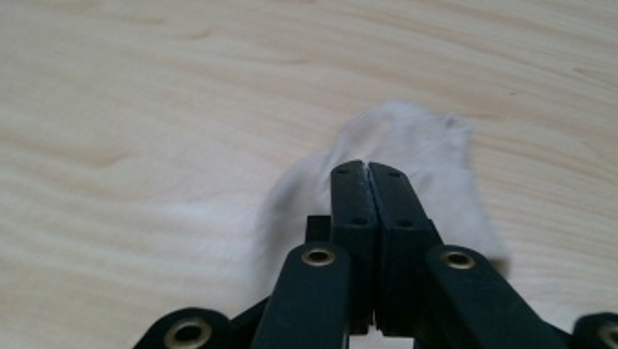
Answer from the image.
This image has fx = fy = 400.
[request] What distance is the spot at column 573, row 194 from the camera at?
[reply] 18.1 cm
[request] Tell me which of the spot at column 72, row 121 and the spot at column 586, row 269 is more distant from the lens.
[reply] the spot at column 72, row 121
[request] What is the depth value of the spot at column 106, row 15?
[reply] 25.6 cm
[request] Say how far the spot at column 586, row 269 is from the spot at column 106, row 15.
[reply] 29.6 cm
